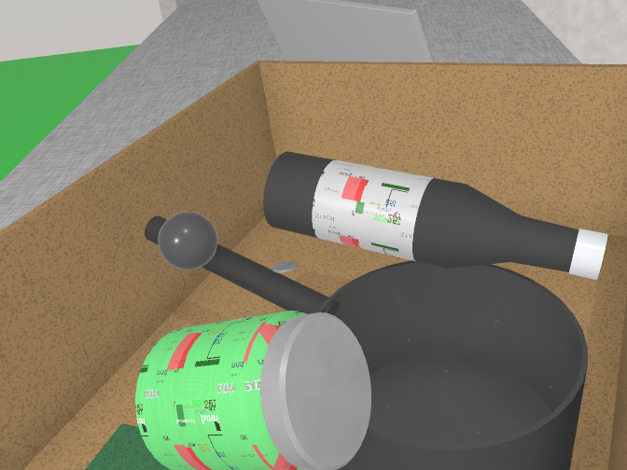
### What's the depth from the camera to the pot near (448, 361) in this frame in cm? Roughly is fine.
50 centimetres.

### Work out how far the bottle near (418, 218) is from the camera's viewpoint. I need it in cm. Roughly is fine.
42 centimetres.

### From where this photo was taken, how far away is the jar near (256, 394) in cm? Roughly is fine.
29 centimetres.

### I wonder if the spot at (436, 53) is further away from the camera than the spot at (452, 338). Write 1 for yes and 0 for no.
1

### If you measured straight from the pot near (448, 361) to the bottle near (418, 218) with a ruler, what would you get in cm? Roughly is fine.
14 centimetres.

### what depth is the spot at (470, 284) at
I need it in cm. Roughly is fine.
46 centimetres.

